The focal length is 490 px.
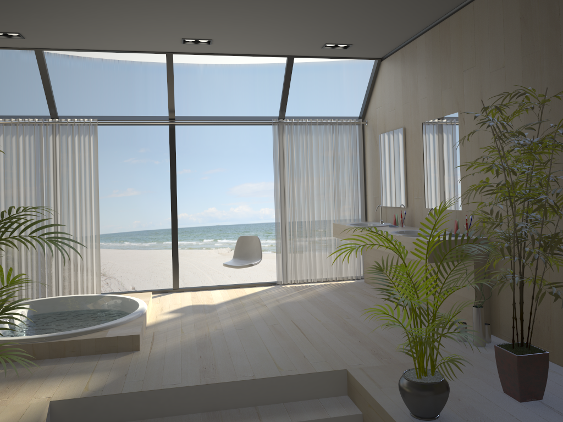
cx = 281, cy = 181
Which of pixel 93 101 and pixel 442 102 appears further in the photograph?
pixel 93 101

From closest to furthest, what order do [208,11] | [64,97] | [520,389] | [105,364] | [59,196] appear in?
1. [520,389]
2. [105,364]
3. [208,11]
4. [59,196]
5. [64,97]

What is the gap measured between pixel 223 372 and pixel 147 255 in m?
13.1

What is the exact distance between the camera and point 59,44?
4965 mm

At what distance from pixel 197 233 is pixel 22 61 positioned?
7292 millimetres

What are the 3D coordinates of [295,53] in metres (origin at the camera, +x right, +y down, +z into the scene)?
(0.16, -1.46, 5.53)

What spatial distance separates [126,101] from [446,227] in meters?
13.2

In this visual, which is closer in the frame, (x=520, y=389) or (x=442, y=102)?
(x=520, y=389)

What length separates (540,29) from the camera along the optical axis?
3.29 m

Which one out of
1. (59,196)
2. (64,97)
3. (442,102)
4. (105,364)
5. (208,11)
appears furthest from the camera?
(64,97)

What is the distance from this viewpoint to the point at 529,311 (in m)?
3.46

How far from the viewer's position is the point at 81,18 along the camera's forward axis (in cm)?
426

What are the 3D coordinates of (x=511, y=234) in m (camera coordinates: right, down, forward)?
(1.35, 0.31, 2.86)

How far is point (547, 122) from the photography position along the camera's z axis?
3246 mm

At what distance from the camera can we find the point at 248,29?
468 centimetres

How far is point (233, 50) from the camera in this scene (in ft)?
17.5

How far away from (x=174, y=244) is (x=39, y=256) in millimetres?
1497

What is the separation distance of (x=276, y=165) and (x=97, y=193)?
2.15m

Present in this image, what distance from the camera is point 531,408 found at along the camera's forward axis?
259 centimetres

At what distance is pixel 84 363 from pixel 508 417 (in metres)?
2.76

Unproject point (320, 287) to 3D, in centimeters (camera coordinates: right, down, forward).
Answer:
(48, 130, 596)

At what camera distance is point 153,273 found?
15.7 meters

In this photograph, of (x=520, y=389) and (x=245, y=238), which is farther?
(x=245, y=238)
